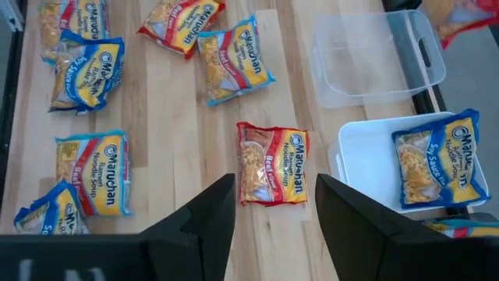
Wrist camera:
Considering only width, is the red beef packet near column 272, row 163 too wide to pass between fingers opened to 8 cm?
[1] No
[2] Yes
[2] Yes
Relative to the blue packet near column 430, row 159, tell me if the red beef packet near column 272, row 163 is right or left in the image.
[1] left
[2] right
[1] left
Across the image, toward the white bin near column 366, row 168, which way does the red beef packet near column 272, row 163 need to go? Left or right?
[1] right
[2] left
[1] right
